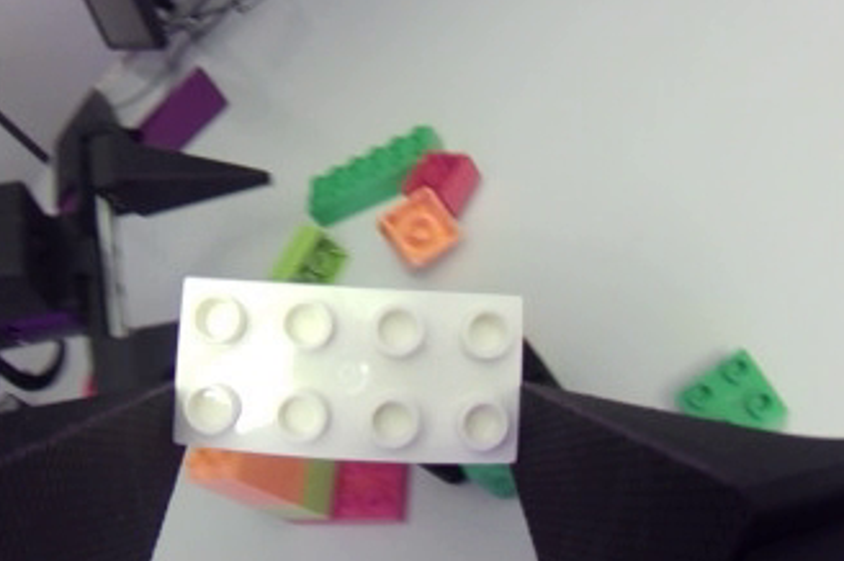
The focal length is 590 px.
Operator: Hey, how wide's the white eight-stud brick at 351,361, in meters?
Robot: approx. 0.034 meters
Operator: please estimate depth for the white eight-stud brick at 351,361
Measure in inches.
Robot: approx. 4.4 inches
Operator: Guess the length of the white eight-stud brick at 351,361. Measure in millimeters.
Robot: approx. 68 millimeters
